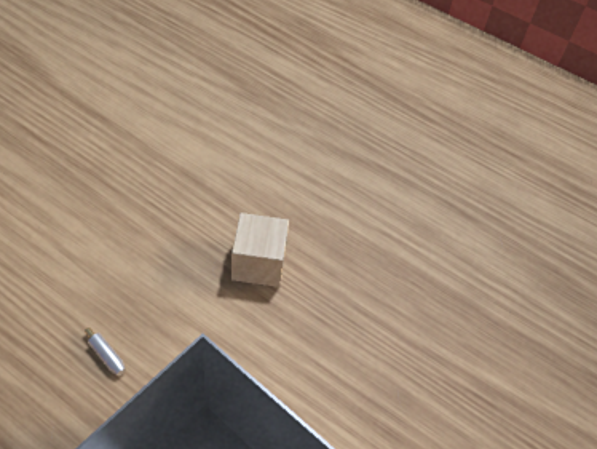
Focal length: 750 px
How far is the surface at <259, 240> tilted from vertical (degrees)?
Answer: 90
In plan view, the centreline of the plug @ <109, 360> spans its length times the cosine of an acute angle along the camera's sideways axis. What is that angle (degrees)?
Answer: 47
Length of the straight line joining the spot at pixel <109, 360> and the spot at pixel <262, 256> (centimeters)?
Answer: 15
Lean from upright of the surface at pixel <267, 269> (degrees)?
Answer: 0
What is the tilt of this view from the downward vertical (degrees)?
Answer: 37
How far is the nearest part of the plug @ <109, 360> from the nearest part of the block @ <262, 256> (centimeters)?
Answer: 12
